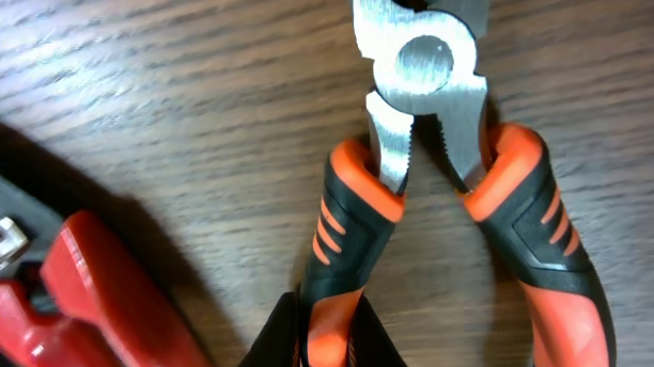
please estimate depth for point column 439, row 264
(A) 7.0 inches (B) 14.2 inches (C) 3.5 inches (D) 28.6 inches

C

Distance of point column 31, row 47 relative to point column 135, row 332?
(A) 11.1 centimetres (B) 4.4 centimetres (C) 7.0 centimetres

C

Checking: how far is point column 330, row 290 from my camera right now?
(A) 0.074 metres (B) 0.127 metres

A

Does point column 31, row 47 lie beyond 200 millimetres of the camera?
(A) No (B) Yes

A

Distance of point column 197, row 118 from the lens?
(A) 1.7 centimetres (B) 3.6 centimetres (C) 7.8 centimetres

C

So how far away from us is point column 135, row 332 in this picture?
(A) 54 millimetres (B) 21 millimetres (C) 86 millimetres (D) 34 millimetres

C

